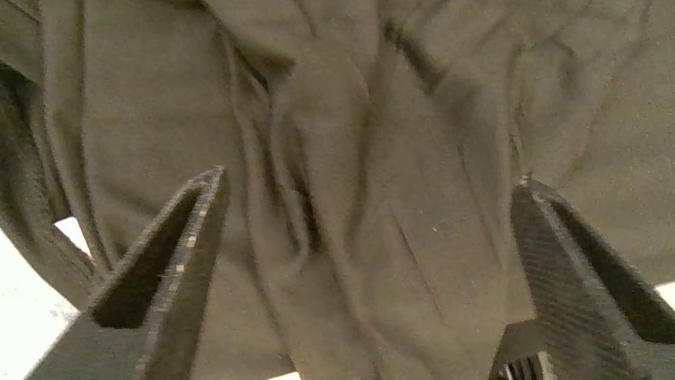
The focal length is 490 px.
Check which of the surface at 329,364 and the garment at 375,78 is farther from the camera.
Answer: the surface at 329,364
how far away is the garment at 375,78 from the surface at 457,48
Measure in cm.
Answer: 2.9cm
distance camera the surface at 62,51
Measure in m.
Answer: 0.147m
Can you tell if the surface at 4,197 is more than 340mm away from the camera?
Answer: no
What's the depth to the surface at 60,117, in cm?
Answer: 15.1cm
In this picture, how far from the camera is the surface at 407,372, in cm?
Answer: 17.3cm
